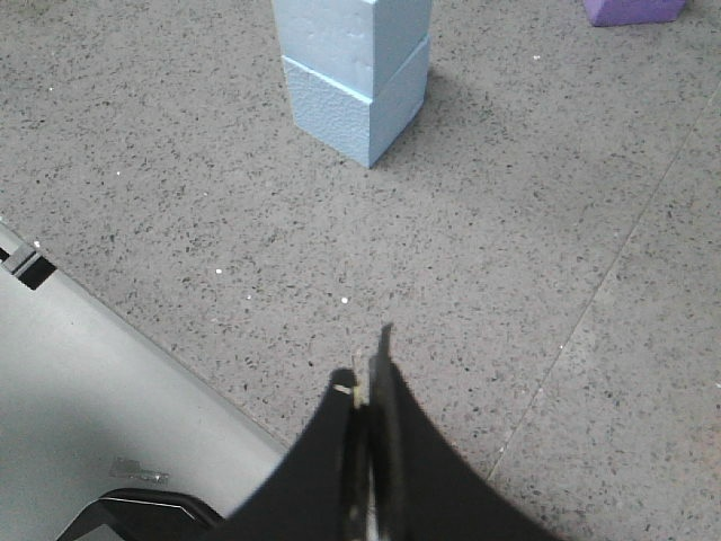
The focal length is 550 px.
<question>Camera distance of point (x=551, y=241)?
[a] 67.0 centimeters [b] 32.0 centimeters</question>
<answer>b</answer>
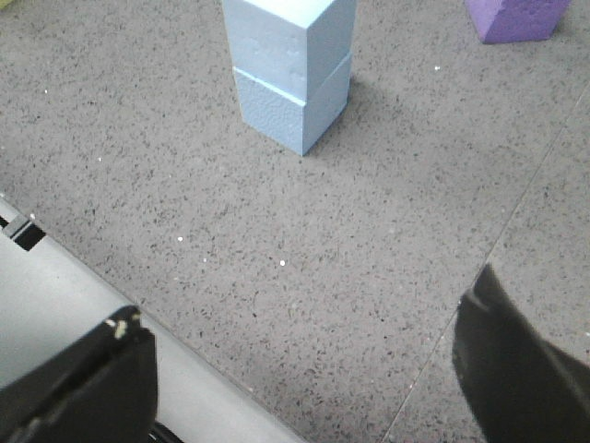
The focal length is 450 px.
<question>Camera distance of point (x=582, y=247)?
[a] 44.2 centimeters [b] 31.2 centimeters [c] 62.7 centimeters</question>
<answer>b</answer>
